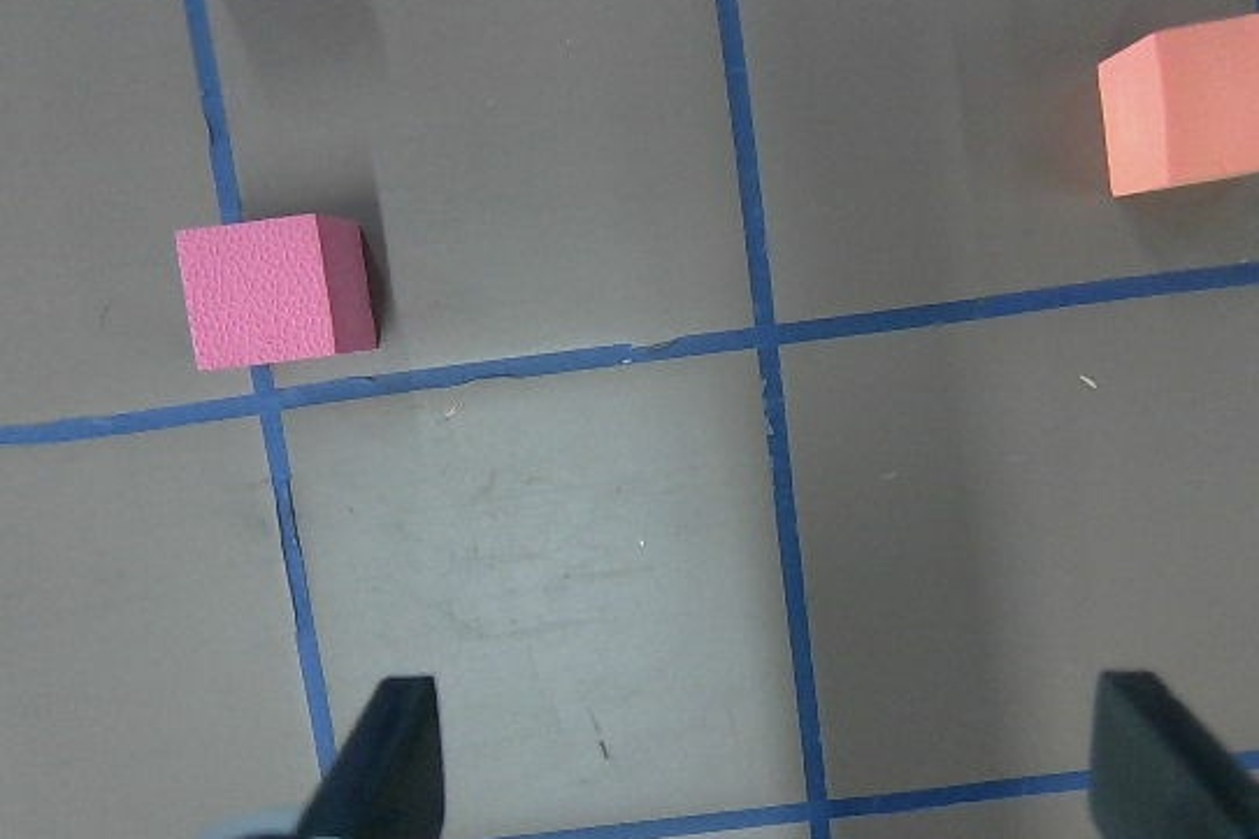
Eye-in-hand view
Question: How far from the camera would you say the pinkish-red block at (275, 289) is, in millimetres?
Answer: 455mm.

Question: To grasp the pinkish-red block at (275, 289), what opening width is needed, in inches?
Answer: Looks like 3.0in.

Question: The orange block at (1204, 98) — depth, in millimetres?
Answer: Close to 436mm.

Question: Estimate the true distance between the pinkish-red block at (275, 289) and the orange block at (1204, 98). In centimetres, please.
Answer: Straight line: 38.8cm.

